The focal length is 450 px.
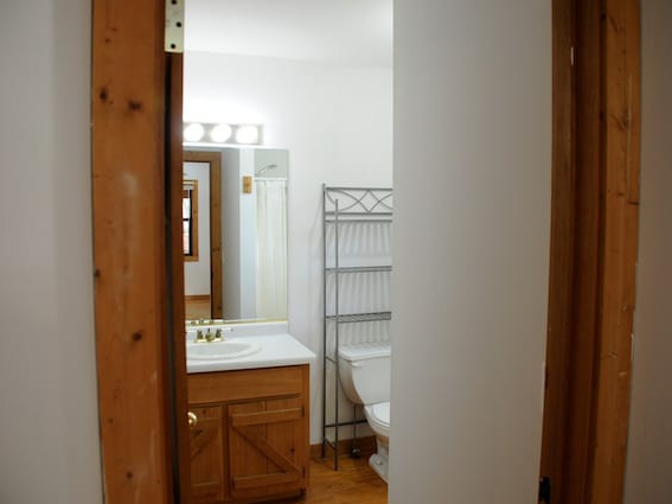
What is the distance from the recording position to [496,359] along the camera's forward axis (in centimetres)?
127

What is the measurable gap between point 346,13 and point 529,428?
2.00m

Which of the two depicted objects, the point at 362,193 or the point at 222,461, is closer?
the point at 222,461

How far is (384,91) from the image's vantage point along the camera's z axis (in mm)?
3187

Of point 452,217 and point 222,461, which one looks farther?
point 222,461

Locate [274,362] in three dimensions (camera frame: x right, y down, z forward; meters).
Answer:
(-0.33, 0.59, 2.41)

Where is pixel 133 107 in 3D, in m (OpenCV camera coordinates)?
(-0.30, -0.21, 0.67)

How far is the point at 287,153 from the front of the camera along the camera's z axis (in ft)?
9.78

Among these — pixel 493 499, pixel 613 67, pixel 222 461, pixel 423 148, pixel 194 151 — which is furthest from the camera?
pixel 194 151

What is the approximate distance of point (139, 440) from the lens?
674 millimetres

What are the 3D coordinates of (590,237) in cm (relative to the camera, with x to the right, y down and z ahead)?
(50, -3, 87)

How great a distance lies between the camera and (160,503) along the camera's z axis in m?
0.69

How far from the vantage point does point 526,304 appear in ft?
3.85

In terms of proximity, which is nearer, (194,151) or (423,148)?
(423,148)

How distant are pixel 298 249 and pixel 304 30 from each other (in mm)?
1331

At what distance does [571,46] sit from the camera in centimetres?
89

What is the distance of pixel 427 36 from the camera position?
155cm

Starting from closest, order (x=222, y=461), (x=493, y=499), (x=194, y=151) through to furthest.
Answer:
(x=493, y=499) < (x=222, y=461) < (x=194, y=151)

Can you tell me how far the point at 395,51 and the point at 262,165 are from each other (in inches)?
55.2

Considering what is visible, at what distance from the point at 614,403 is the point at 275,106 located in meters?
2.62

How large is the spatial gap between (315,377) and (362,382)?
38cm

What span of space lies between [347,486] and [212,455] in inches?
35.4

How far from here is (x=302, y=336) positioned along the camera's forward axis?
121 inches
